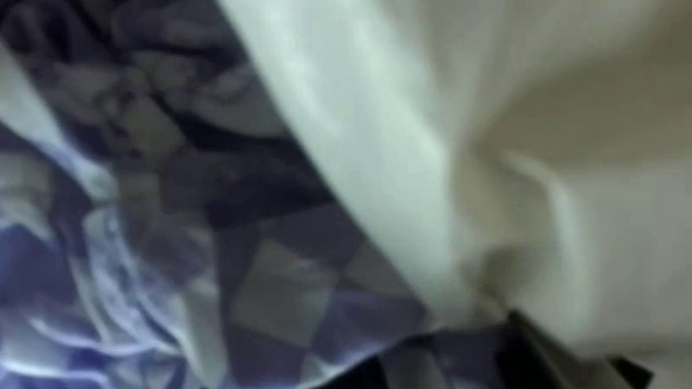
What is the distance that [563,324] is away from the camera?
11.3 cm

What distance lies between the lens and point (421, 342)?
0.110 meters

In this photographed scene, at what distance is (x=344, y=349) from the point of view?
10.2 centimetres

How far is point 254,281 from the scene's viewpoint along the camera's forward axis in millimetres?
104

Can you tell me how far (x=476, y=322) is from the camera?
114 millimetres

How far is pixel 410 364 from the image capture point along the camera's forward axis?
0.106 m

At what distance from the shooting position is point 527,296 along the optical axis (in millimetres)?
113

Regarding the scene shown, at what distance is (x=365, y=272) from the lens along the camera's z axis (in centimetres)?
10.7

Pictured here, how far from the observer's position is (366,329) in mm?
104
